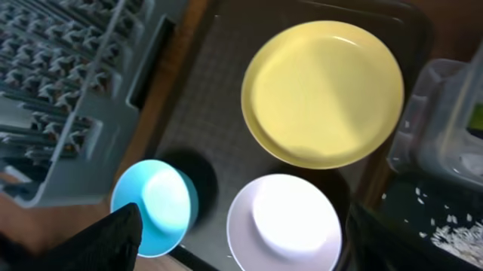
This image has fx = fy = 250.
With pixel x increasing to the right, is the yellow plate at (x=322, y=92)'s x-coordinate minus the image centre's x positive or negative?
positive
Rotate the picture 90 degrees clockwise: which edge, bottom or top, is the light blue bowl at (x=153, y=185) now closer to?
top
